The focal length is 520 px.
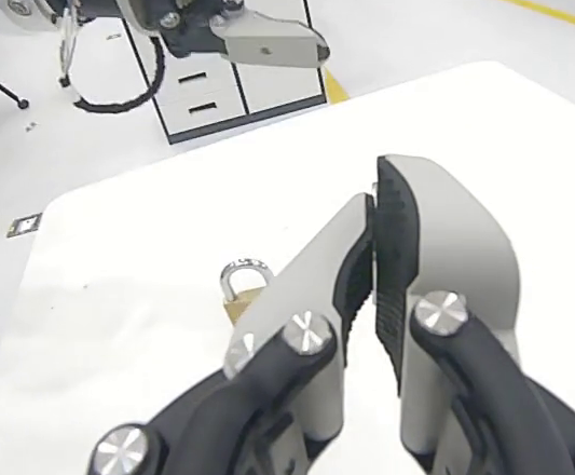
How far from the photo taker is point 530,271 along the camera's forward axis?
1.169 ft

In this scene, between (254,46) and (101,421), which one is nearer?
(254,46)

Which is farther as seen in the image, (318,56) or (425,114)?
(425,114)

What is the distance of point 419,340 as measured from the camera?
8.6cm

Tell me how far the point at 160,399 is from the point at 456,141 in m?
0.368

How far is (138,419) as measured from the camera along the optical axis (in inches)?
14.25

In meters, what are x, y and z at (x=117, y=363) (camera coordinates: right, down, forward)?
(-0.127, 0.095, 0.411)

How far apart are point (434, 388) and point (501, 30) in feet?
10.246

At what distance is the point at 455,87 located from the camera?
0.607 m

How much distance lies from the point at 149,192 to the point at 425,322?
1.849 feet

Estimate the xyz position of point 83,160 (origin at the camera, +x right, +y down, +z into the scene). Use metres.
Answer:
(-0.970, -0.378, 2.548)

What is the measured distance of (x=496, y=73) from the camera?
0.610 meters

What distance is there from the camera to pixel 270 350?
8.7 cm

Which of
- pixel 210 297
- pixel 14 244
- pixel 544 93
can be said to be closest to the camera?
pixel 210 297

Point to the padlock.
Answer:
(244, 288)

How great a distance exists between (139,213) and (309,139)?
0.210 metres

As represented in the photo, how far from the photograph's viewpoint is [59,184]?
2.410 meters

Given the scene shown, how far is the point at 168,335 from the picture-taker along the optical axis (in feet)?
1.369
